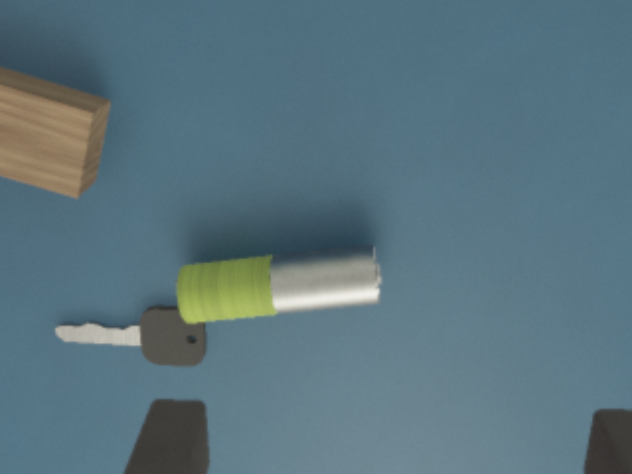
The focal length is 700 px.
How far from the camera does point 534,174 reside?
0.784 feet

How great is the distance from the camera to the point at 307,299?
0.242 m

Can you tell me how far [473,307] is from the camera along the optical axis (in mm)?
262

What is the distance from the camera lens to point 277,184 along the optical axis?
0.811 feet

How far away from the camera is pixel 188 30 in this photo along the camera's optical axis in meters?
0.226

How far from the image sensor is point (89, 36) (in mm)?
230

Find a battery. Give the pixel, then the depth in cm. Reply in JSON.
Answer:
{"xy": [279, 285], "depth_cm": 24.1}

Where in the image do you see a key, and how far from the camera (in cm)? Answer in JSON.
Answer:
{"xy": [149, 334], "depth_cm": 27.3}

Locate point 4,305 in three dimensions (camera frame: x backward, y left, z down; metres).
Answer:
(-0.276, 0.122, 0.026)

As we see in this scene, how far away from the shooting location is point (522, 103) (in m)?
0.229

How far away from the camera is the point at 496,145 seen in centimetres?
23.5

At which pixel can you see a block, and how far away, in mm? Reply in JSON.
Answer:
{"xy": [6, 123], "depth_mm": 226}
